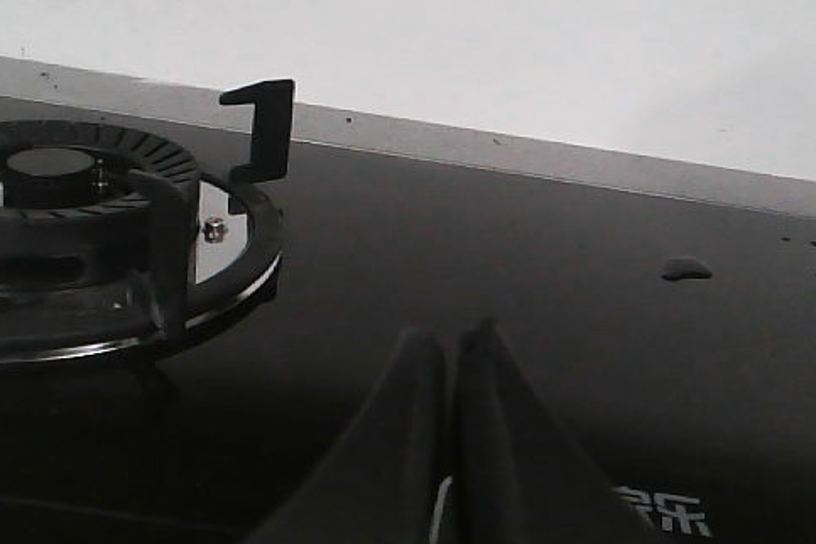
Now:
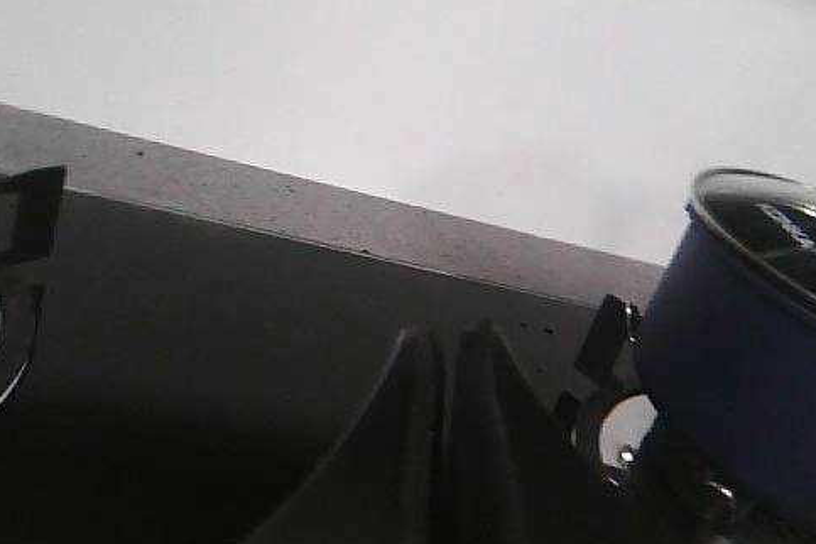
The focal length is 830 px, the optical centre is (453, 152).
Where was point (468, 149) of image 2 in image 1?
[682, 83]
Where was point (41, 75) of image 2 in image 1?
[253, 54]
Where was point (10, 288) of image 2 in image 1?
[254, 198]
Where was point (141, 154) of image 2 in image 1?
[350, 120]
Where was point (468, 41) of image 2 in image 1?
out of view
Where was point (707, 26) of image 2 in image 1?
out of view
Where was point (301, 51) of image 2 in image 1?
out of view
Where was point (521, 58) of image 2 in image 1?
out of view
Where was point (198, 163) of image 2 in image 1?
[405, 125]
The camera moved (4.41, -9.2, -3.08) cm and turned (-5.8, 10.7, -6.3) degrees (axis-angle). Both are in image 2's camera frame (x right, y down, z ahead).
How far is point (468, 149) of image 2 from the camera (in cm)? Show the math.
Same point in image 1: (682, 83)
Lens distortion: small
With the camera's turn undone = (682, 83) rotated by (5.8, -10.7, 6.3) degrees = (534, 18)
Disparity in y = 18 - 149 = -131 px
Pixels from centre = 18 - 152 = -134 px
Depth = (focal length * move down - pixels from centre * move ahead) / disparity = (830 * (-9.2) - (-134) * (-3.08)) / (-131) = (-7636 - 412.72) / (-131) = -8048.72 / (-131) = 61.4 cm
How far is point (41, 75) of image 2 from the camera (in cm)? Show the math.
Same point in image 1: (253, 54)
Lens distortion: small
With the camera's turn undone = (253, 54) rotated by (5.8, -10.7, 6.3) degrees = (92, -74)
Disparity in y = -74 - 75 = -149 px
Pixels from centre = -74 - 152 = -226 px
Depth = (focal length * move down - pixels from centre * move ahead) / disparity = (830 * (-9.2) - (-226) * (-3.08)) / (-149) = (-7636 - 696.08) / (-149) = -8332.08 / (-149) = 55.9 cm
